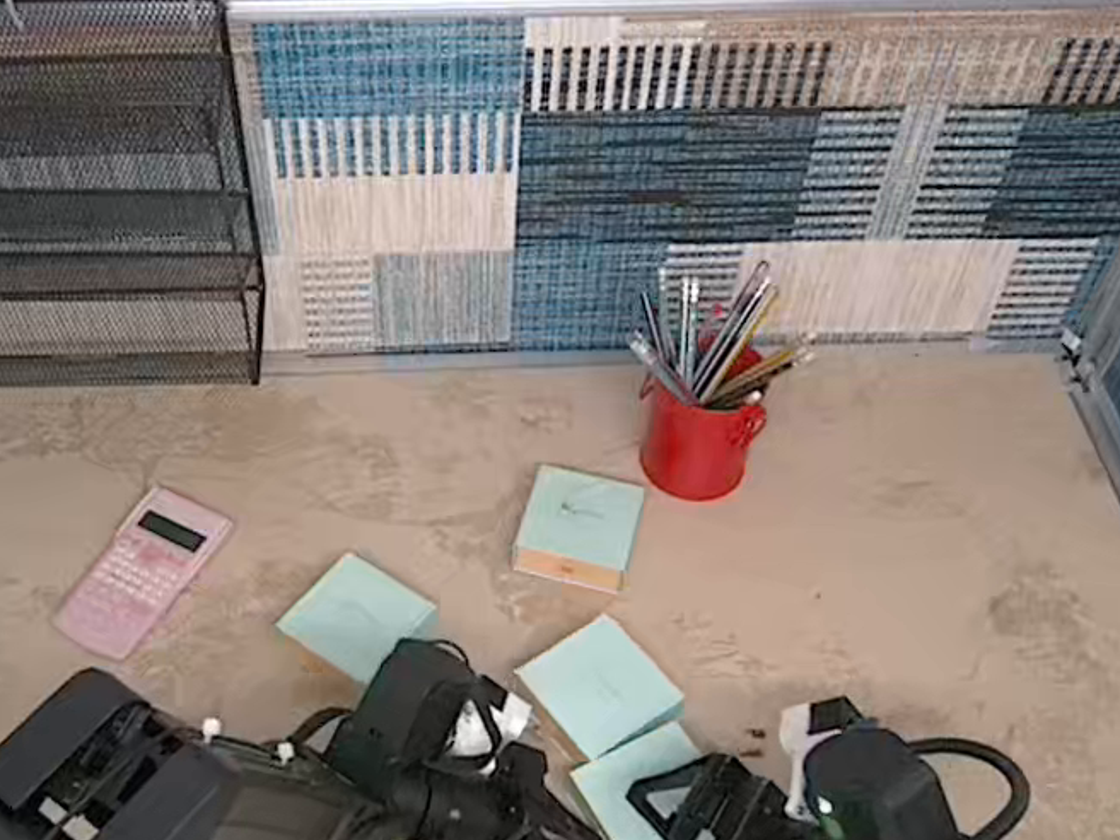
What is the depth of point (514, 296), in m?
1.225
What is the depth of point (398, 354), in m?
1.266
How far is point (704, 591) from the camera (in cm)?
106.7
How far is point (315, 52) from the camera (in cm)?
102.4
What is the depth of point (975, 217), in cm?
116.8
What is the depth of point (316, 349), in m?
1.263
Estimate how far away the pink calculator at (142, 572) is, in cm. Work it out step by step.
Endpoints: (85, 647), (198, 497)
Real span ≈ 15.8 cm
Span in the image = √((198 - 85)² + (647 - 497)²) = 188 px
Focal length ≈ 1300 px
Distance from the camera = focal length × real span / span in the image = 1300 × 15.8 / 188 = 109.3 cm
